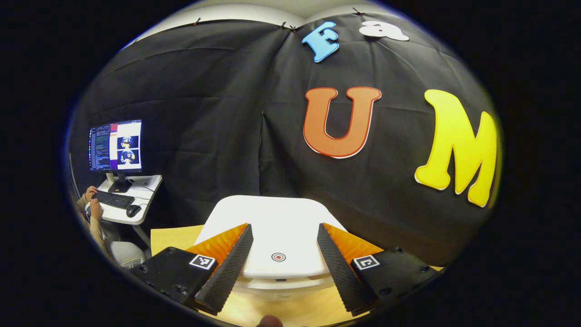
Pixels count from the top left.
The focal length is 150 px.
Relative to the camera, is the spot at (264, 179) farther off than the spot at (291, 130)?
Yes.

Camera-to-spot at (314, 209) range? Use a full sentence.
The spot at (314, 209) lies at roughly 0.251 m from the camera.

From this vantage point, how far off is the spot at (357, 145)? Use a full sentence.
From the lens, the spot at (357, 145) is about 0.412 m away.

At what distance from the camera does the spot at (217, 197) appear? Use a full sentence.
The spot at (217, 197) has a depth from the camera of 0.824 m.

